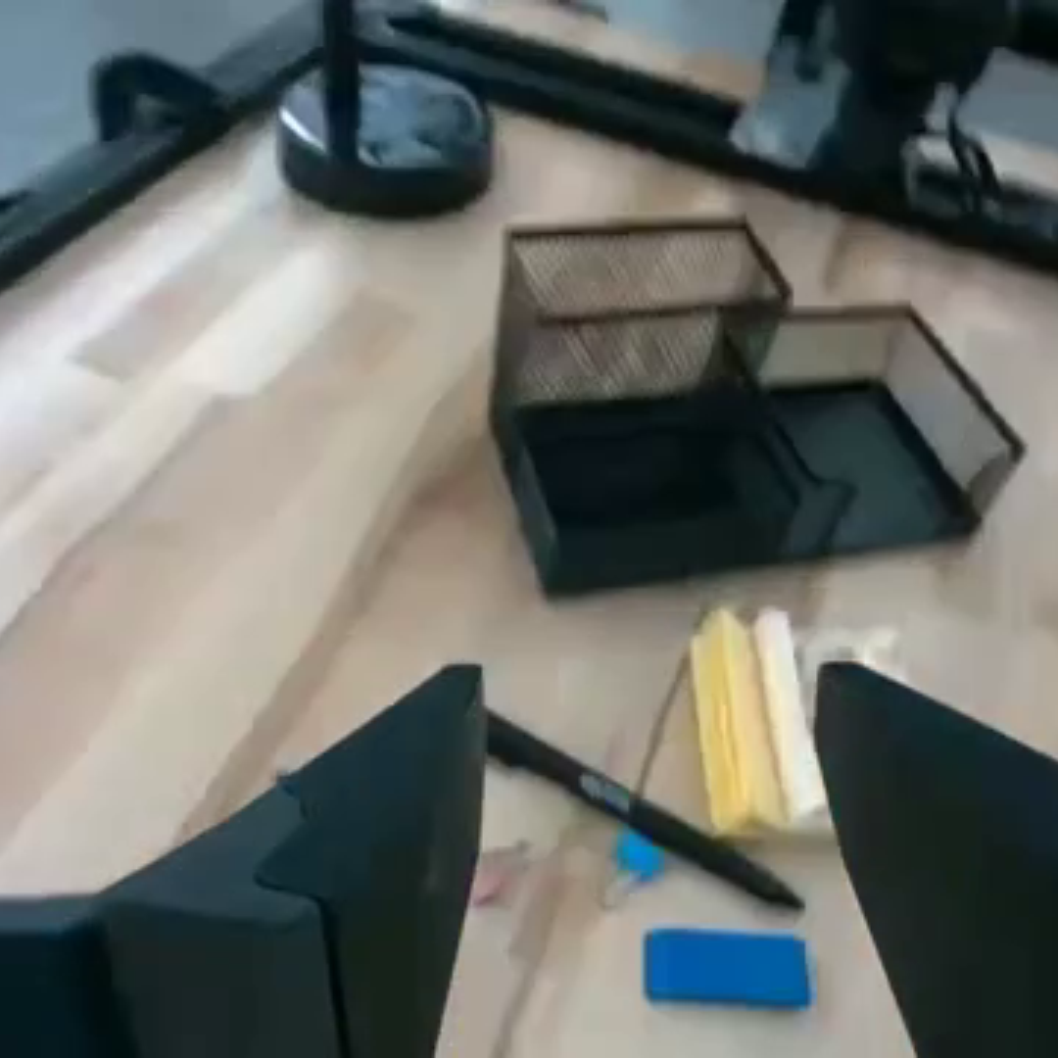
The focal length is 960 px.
If the wrist camera were aimed at the dark pen near [515, 747], which way should it pan to aim at the blue eraser near [706, 965], left or right? right
Suppose the camera faces due south. Is the blue eraser near [706, 965] on the west or east side of the dark pen near [515, 747]? west
If this photo were rotated 180 degrees, which would then sit nearer the bottom edge, the blue eraser near [706, 965] or the dark pen near [515, 747]? the dark pen
If a level laser beam moves downward across the image from its top, which of the blue eraser near [706, 965] or the dark pen near [515, 747] does it cross first? the dark pen
If the camera swivels sideways, in which direction, right or left, does the organizer near [739, 430] get centred before it is lost? right
